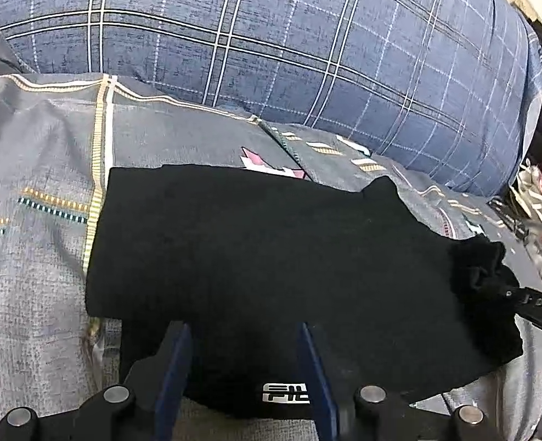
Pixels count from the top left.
What is the distance between the camera and the spot at (393, 25)? Use cm. A rough figure will do.
43
What distance separates the spot at (359, 272) from the camera? Use cm. A rough figure will do.
25
Next: depth of the spot at (396, 152) minus depth of the spot at (141, 173). Use cm. A rough figure will do.
37
